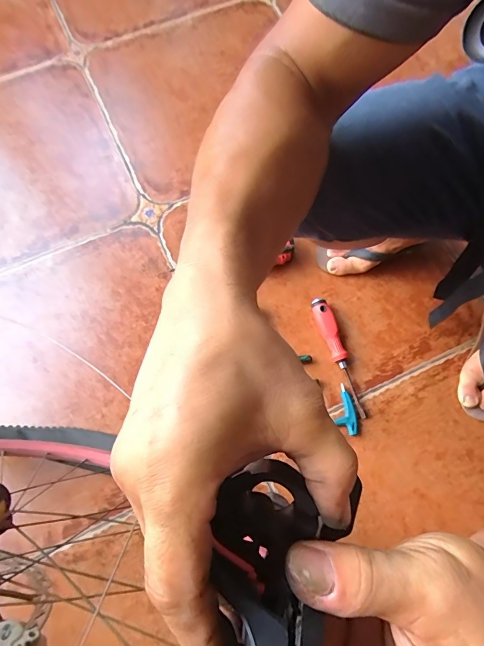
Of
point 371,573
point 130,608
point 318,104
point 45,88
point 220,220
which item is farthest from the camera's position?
point 45,88

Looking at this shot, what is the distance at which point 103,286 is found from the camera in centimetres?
68.8

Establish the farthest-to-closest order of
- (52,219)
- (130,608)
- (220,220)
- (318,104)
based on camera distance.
(52,219) > (130,608) > (318,104) > (220,220)

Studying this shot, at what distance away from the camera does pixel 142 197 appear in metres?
0.75

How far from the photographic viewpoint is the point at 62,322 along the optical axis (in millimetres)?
674

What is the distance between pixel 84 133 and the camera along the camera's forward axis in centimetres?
77.0

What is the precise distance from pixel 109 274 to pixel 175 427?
0.62m

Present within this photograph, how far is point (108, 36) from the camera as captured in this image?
86.2 centimetres

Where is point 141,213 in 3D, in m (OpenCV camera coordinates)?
(-0.194, -0.211, 0.734)

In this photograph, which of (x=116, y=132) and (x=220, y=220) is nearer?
(x=220, y=220)

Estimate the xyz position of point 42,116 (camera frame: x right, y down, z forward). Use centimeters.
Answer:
(-40.4, -41.7, 76.7)

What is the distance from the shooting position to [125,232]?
726mm

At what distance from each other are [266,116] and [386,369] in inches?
20.48

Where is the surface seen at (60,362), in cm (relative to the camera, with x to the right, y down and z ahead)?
(-31.4, 6.8, 65.6)

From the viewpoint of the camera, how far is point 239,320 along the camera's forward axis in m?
0.15

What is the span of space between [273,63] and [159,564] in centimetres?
27.7

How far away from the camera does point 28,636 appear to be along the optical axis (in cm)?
29.2

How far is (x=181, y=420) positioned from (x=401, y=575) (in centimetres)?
10.3

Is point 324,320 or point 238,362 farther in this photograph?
point 324,320

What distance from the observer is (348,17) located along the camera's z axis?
0.710 feet

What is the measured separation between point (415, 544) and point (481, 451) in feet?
1.82

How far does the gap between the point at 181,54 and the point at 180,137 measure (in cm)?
20.8

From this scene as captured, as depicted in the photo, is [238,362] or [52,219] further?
[52,219]
